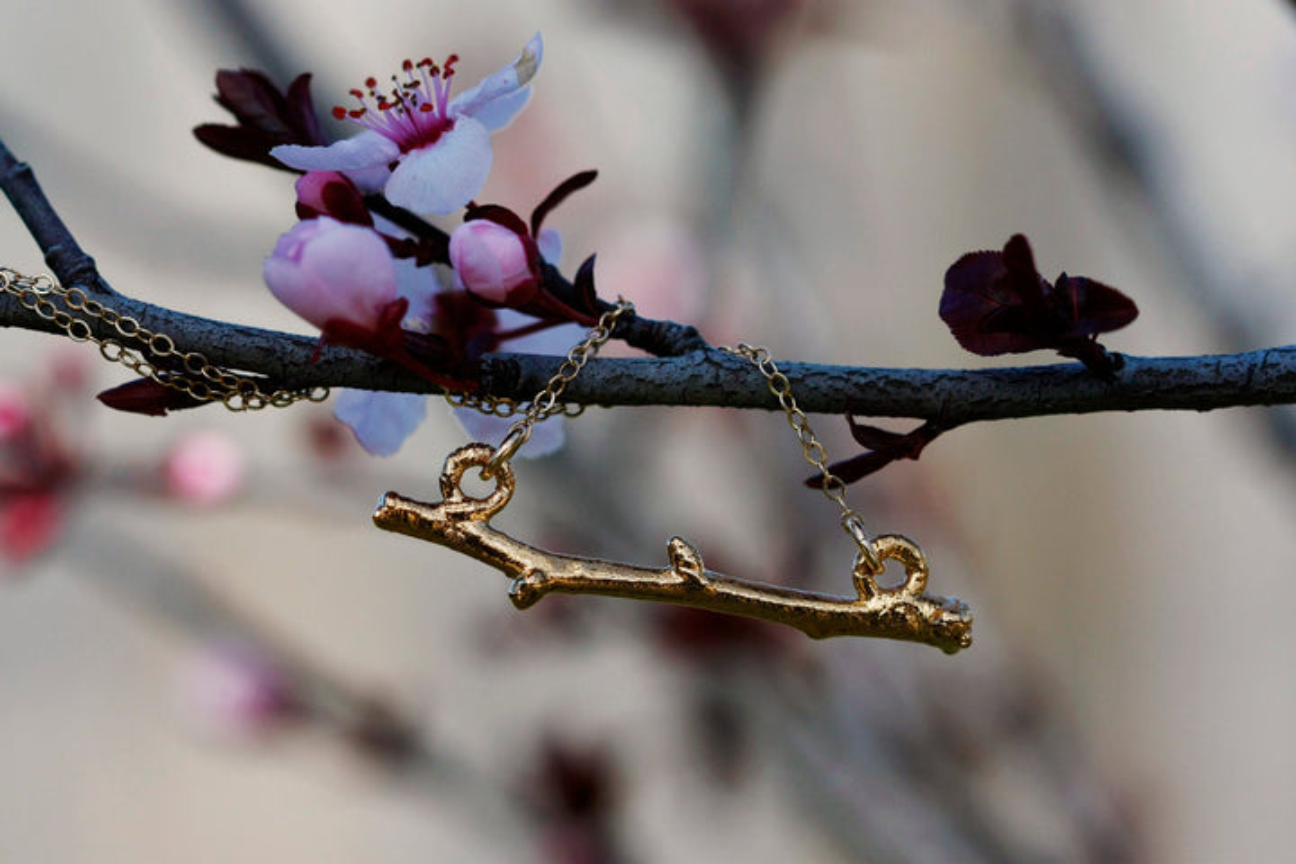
distance from the pink flower bud at 332,272 to the purple leaf at 1030,306 is roughly 5 centimeters
In actual size, the bigger of the gold twig pendant and the purple leaf at 1030,306 is the gold twig pendant.
